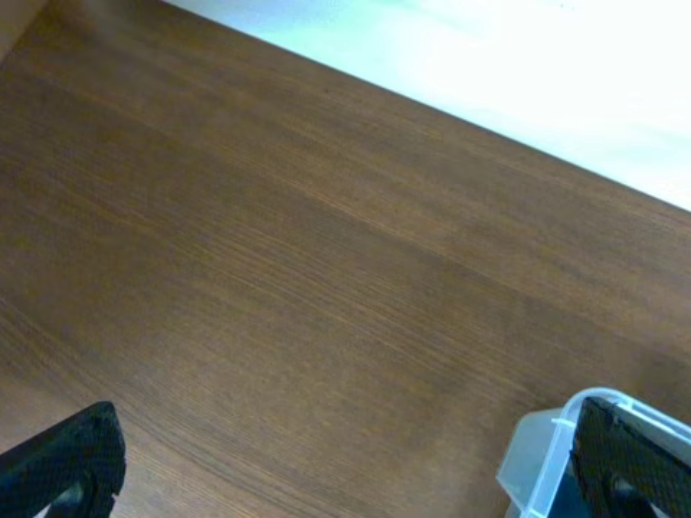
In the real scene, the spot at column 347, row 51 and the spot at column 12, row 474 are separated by 484 millimetres, point to point.
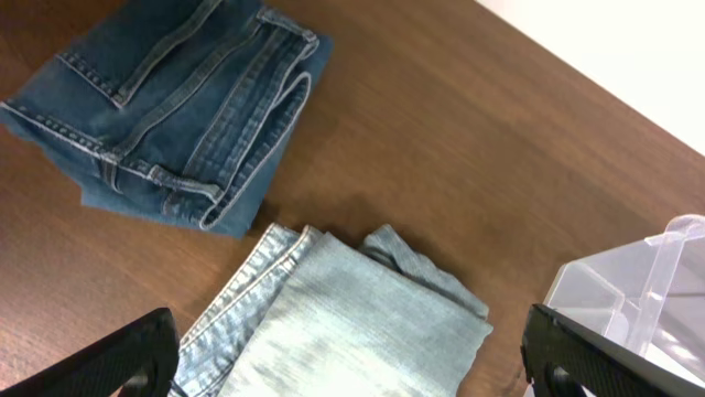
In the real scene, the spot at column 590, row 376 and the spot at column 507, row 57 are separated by 487 millimetres, point to point.
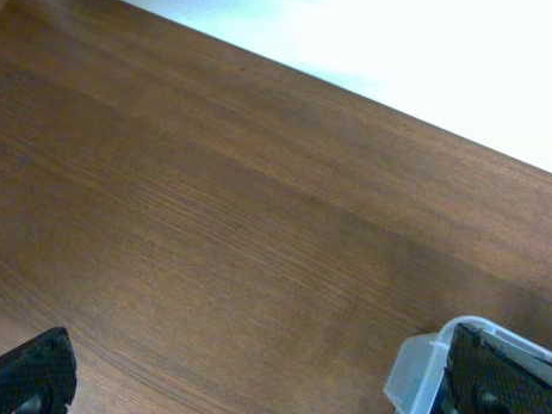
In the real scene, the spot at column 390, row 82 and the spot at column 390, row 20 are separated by 89 millimetres, point to point.
